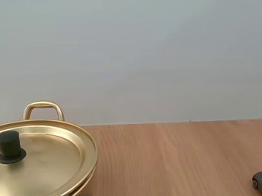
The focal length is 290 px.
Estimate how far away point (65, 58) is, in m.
0.447
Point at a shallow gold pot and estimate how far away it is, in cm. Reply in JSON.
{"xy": [9, 173], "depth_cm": 26.3}
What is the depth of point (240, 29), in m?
0.421
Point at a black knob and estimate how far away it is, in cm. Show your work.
Location: (11, 148)
Endpoints: (8, 131), (12, 162)
Size in pixels = sqrt((12 - 8)^2 + (162 - 131)^2) = 31 px
Actual size ≈ 3.1 cm
Distance = focal length * actual size / size in pixels = 290 * 3.1 / 31 = 29.0 cm
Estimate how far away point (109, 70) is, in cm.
45.6
